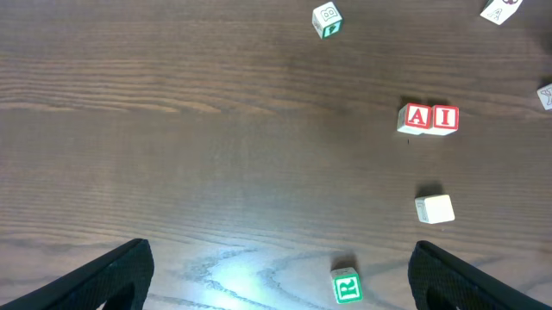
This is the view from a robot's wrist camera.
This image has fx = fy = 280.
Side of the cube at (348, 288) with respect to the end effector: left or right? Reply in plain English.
To center on the cube at (348, 288), the arm must translate right.

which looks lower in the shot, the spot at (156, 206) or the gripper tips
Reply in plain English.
The gripper tips are lower in the shot.

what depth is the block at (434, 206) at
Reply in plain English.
From where the picture was taken, the block at (434, 206) is about 12.9 inches away.

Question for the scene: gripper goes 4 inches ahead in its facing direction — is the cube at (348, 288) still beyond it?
yes

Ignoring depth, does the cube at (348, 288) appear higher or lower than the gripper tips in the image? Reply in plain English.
The cube at (348, 288) is lower in the image.

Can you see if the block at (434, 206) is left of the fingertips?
no

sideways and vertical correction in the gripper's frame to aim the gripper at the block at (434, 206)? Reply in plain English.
The in-plane displacement from the gripper axis to the block at (434, 206) amounts to 7.2 inches to the right and 5.0 inches down.

